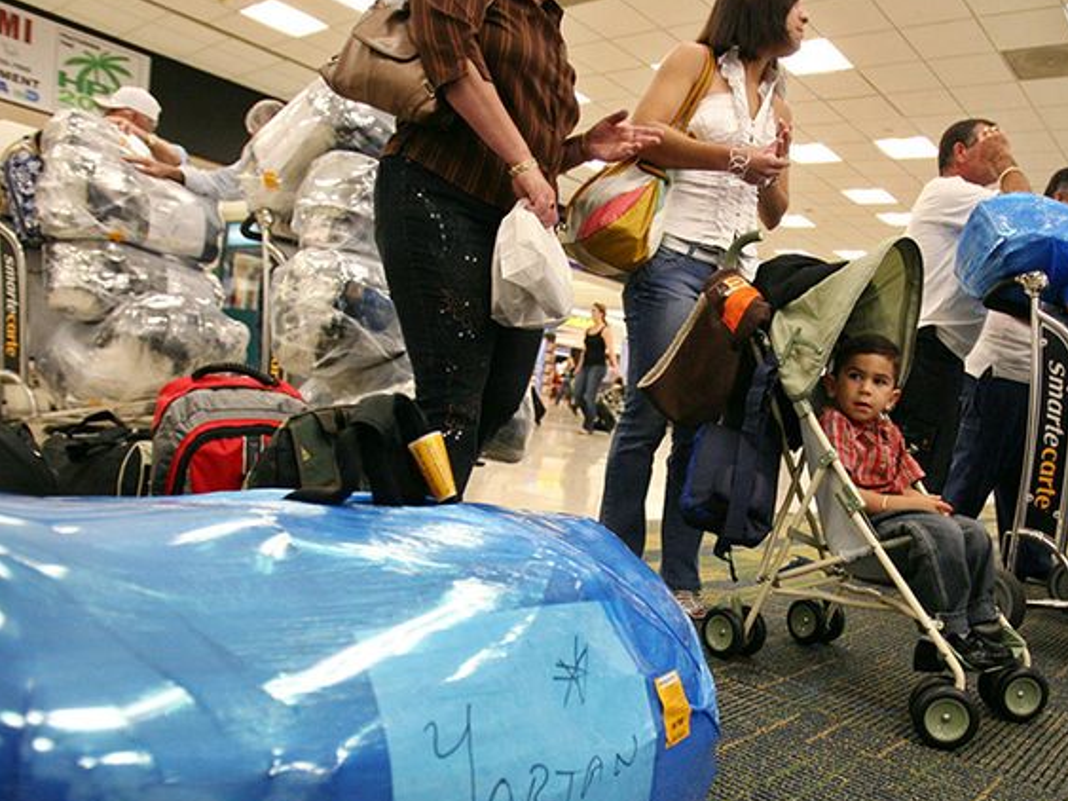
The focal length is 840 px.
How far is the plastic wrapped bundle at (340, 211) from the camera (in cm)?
280.1
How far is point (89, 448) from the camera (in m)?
1.692
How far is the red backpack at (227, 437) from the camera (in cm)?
143.1
